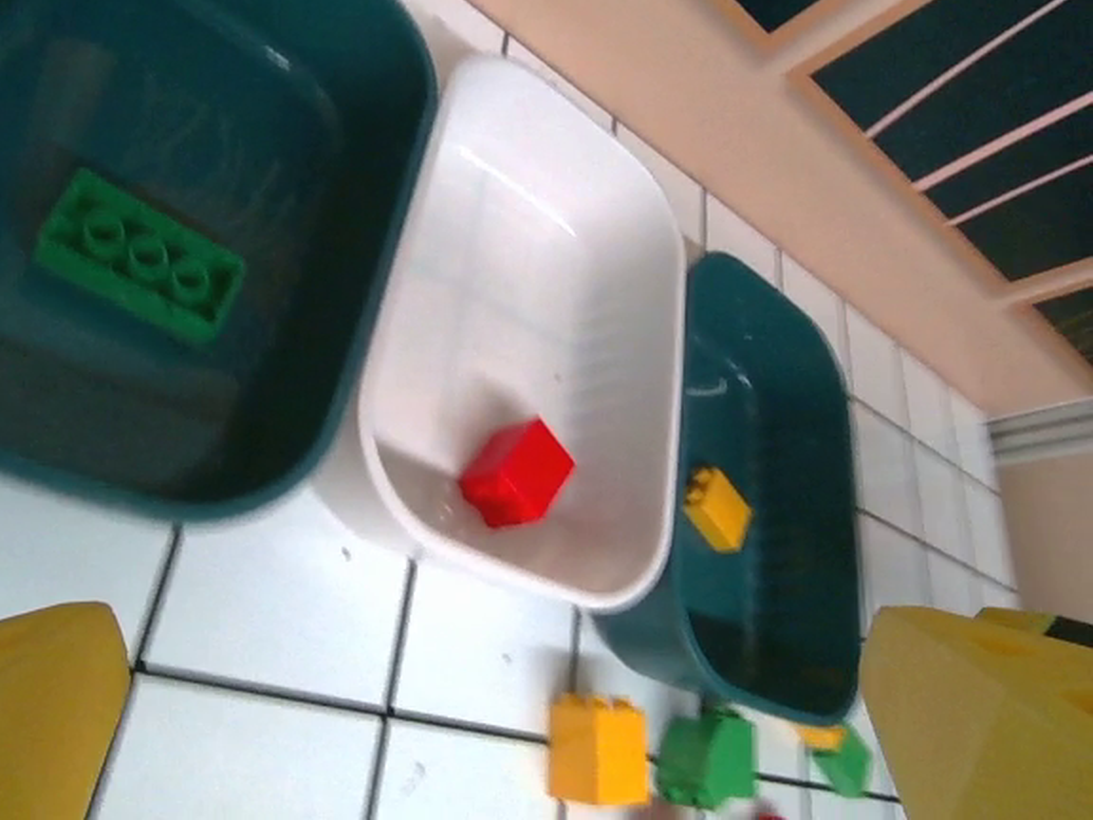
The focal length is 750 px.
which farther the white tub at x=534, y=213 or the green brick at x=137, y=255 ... The white tub.
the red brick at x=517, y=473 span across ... 0.049 meters.
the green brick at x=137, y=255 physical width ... 0.036 meters.
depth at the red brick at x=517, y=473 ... 0.332 meters.
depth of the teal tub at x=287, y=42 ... 0.342 meters.
